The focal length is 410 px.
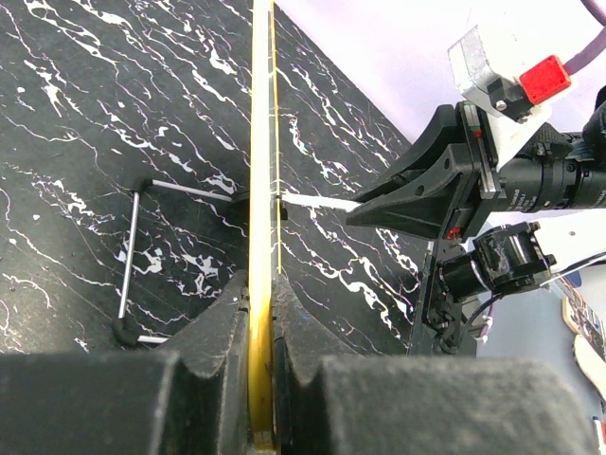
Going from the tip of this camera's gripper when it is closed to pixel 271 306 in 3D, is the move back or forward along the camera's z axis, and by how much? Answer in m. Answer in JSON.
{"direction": "back", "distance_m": 0.039}

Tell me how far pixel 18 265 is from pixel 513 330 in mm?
737

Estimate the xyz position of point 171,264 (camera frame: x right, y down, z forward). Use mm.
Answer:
(-121, 34, 367)

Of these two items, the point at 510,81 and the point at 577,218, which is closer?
the point at 510,81

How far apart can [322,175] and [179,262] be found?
26.1cm

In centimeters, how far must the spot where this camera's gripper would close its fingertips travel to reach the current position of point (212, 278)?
25.2

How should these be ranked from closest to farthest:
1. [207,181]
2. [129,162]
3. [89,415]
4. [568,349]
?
[89,415] < [129,162] < [207,181] < [568,349]

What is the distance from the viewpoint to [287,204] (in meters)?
0.501

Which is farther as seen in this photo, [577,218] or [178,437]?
[577,218]

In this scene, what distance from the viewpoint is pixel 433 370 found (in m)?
0.033

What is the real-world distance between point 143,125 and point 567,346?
2.861 ft

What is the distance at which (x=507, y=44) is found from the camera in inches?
9.60

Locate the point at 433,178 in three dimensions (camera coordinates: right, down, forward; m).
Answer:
(0.091, -0.034, 0.297)

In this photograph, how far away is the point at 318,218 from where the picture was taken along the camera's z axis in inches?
20.69

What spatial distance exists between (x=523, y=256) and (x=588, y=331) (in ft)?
1.767

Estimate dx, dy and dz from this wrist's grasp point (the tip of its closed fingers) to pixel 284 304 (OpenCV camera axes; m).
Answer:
(0.011, 0.001, -0.043)

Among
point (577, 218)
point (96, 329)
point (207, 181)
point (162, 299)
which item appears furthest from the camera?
point (577, 218)

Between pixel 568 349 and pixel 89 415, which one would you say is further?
pixel 568 349

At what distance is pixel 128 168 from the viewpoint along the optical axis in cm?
38.0

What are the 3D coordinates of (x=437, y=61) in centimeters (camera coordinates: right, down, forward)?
(22.5, -27.9, 70.9)

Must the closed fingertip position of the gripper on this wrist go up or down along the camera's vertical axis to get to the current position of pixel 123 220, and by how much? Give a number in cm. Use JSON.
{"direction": "up", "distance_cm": 2.6}

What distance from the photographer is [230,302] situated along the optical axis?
0.350 feet

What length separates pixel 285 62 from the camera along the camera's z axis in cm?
63.3

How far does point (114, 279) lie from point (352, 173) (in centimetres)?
39.0

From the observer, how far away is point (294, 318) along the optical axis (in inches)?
3.79

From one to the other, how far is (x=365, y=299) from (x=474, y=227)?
0.219m

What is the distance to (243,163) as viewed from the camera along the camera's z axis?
0.482 m
